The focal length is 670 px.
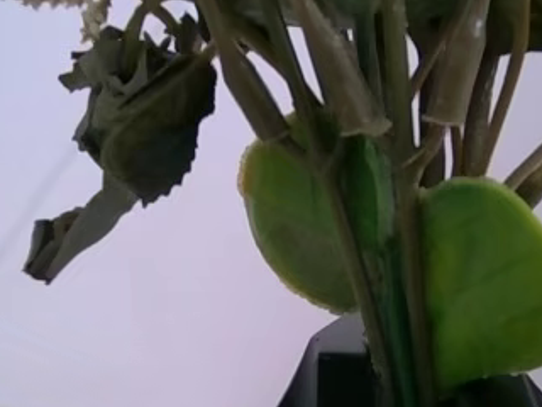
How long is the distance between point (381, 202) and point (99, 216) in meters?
0.058

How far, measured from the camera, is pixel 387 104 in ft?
0.247

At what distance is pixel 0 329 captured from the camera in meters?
0.562

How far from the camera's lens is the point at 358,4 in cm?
7.5

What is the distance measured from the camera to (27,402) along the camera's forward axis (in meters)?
0.603

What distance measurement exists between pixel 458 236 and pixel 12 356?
1.889 ft

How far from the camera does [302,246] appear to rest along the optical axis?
8.1 centimetres

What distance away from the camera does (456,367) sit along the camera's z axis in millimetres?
70

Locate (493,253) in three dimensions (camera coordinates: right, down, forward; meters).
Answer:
(0.023, 0.005, 0.067)

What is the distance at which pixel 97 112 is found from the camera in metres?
0.110

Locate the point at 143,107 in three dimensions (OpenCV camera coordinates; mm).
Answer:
(-19, -14, 104)

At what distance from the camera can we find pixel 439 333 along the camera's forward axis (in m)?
0.070

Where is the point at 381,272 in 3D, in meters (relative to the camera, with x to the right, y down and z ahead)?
(0.012, 0.008, 0.072)

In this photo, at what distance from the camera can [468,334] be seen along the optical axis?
0.069m
